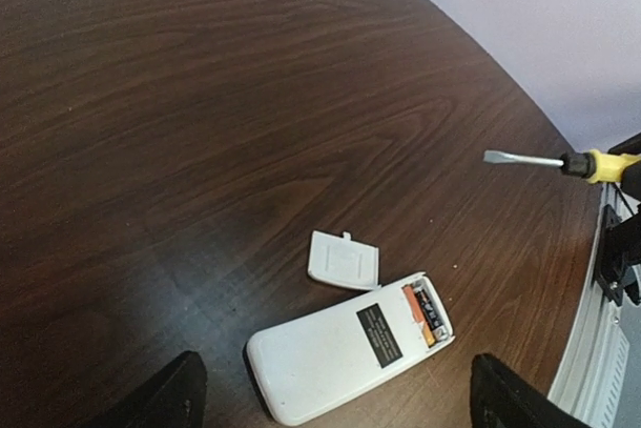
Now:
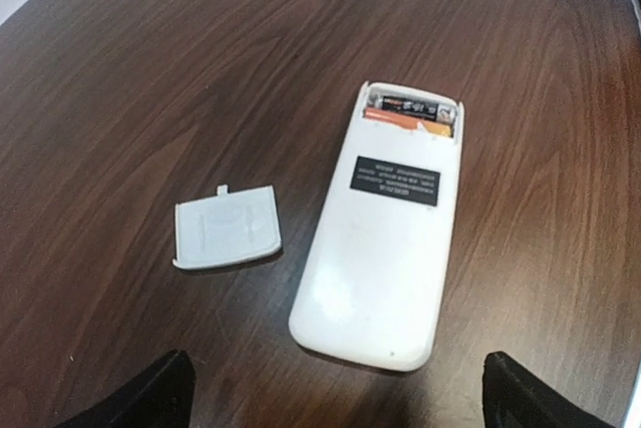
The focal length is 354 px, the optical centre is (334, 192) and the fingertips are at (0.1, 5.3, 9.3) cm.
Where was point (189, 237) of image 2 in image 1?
[318, 256]
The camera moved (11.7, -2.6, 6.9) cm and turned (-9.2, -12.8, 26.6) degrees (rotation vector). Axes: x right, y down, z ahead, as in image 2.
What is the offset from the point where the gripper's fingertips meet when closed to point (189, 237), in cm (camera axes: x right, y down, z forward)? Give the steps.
Same point in image 1: (318, 256)
Lens distortion: small
With the camera's turn undone = (318, 256) rotated by (9.2, 12.8, -26.6) degrees = (412, 183)
Disparity in x = 412 − 189 = 223 px
Pixels from centre = 412 − 334 = 78 px
Depth = (focal length × move right − pixels from centre × move ahead) / disparity = (354 × 11.7 − 78 × 6.9) / 223 = (4141.8 − 538.2) / 223 = 3603.6 / 223 = 16.2 cm
Right of the camera ≈ -7.0 cm
Down from the camera ≈ 2.2 cm
From the fingertips = (right, down, depth) − fingertips = (-7.0, 2.2, 16.2) − (0.1, 5.3, 9.3) = (-7.1, -3.1, 6.9) cm
Is that point where the fingertips would close? no
